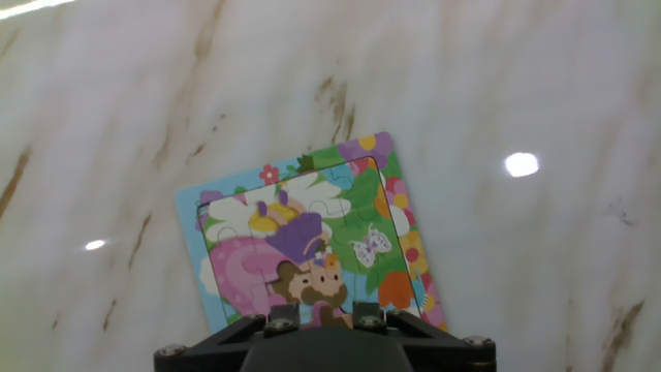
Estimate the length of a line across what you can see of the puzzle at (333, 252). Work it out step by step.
Physical size ≈ 14.6 cm
Edges: (201, 289), (416, 229)
Size in pixels = √((416 - 201)² + (289 - 229)²) = 223 px
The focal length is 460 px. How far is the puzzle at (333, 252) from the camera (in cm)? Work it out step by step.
Depth = focal length × physical size / size in pixels = 460 × 14.6 / 223 = 30.1 cm
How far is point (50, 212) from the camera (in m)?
0.312
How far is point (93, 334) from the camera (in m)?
0.310
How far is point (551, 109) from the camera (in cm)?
30.9
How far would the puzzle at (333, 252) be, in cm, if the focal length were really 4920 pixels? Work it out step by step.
Depth = focal length × physical size / size in pixels = 4920 × 14.6 / 223 = 322.1 cm
